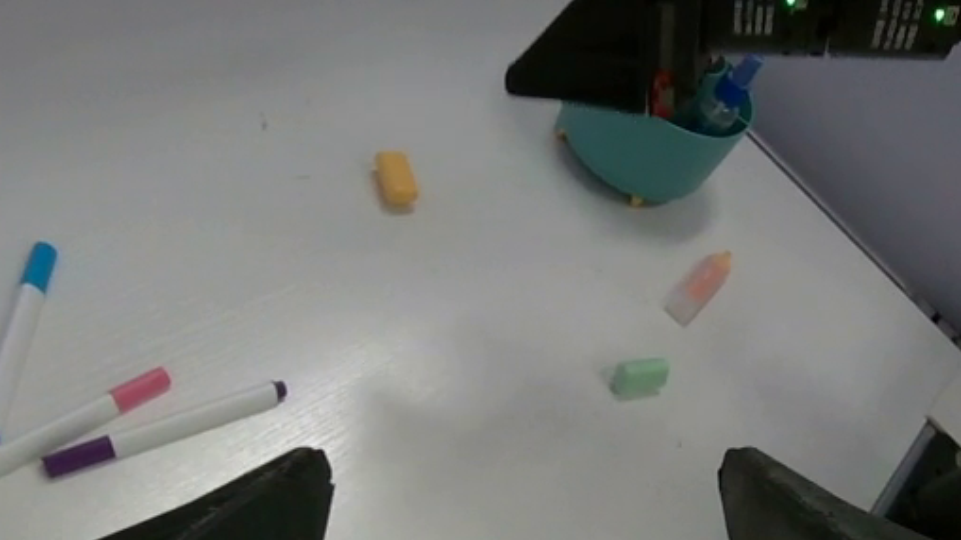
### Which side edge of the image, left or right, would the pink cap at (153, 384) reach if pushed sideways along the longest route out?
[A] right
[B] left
[A]

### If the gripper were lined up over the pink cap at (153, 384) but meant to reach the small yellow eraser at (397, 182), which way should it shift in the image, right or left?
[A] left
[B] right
[B]

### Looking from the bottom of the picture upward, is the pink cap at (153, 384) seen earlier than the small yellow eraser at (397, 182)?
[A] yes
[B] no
[A]

